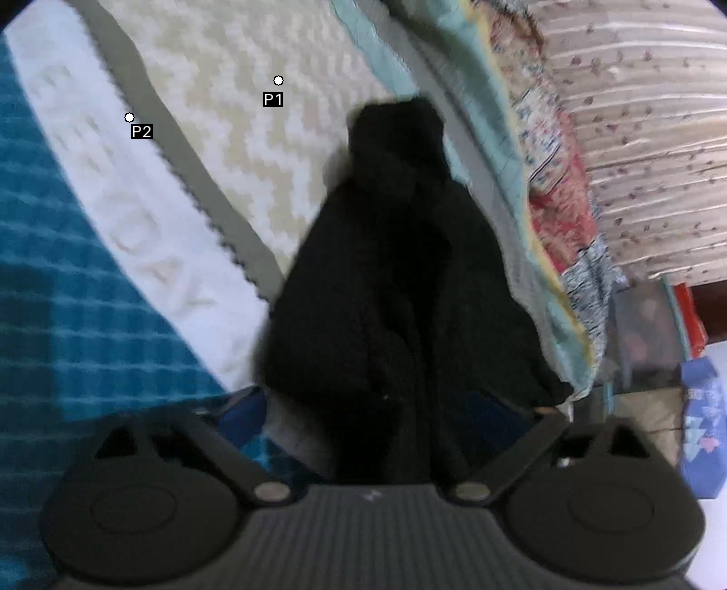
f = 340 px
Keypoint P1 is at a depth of 16.2 centimetres.
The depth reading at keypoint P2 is 9.0 centimetres.
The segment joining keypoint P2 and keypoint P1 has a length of 10.3 centimetres.
